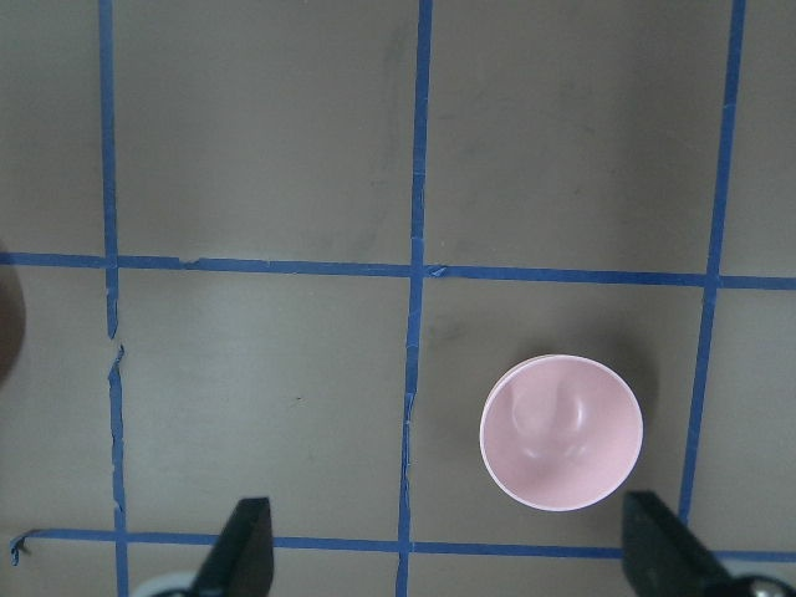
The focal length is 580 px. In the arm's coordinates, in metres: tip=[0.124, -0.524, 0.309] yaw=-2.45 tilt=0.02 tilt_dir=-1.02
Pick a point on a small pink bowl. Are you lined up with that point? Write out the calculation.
Small pink bowl: pixel (562, 425)
Spot straight below the gripper: (417, 341)
Offset right in the image ≈ 0.118 m
Offset up in the image ≈ -0.074 m
Image right, in the arm's axes = (cos(yaw), sin(yaw)) = (cos(-2.45), sin(-2.45)) = (-0.770, -0.638)
Image up, in the arm's axes = (-sin(yaw), cos(yaw)) = (0.638, -0.770)
Move = offset right * image right + offset up * image up = 0.118 * (-0.770, -0.638) + (-0.074) * (0.638, -0.770) = (-0.138, -0.018) m
Goal = tip + move = (0.124, -0.524) + (-0.138, -0.018) = (-0.014, -0.542) m
Distance to move = sqrt((-0.138)^2 + (-0.018)^2) = 0.139 m
Lined up (within 0.02 m)? 0.139 >= 0.02, so no
